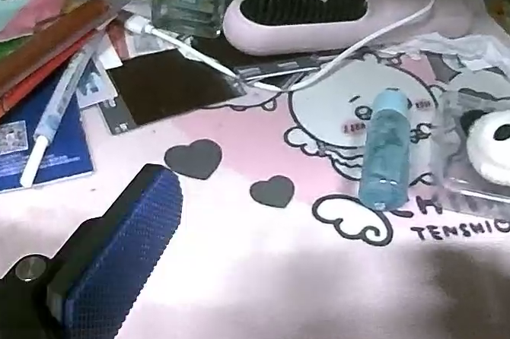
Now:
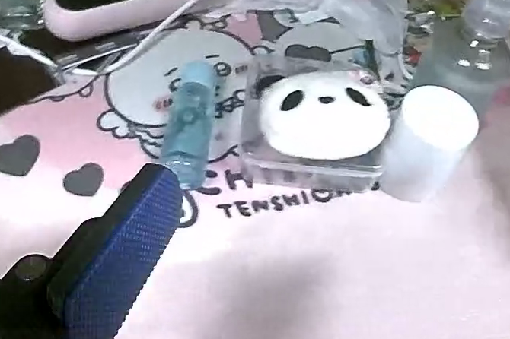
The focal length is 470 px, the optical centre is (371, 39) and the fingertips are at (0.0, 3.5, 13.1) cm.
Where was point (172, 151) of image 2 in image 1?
[371, 172]
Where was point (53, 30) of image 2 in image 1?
[233, 40]
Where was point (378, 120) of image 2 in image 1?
out of view
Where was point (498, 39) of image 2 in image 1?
out of view
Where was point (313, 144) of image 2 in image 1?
out of view
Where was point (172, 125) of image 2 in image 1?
[368, 147]
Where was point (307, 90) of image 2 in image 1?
out of view
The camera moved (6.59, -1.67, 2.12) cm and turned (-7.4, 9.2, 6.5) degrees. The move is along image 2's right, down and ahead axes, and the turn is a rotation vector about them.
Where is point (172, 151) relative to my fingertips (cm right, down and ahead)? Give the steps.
Same point in image 1: (371, 172)
Lens distortion: too large to triangulate
Depth by eye ≈ 20.3 cm
Right of the camera ≈ -9.3 cm
Down from the camera ≈ 5.3 cm
From the fingertips = (right, down, depth) − fingertips = (-9.3, 5.3, 20.3) − (0.0, 3.5, 13.1) = (-9.3, 1.8, 7.2) cm
Between the fingers? no
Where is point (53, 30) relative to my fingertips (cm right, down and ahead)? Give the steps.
Same point in image 1: (233, 40)
Lens distortion: too large to triangulate
Depth by eye ≈ 23.8 cm
Right of the camera ≈ -19.3 cm
Down from the camera ≈ -0.5 cm
From the fingertips = (right, down, depth) − fingertips = (-19.3, -0.5, 23.8) − (0.0, 3.5, 13.1) = (-19.3, -4.0, 10.7) cm
Between the fingers? no
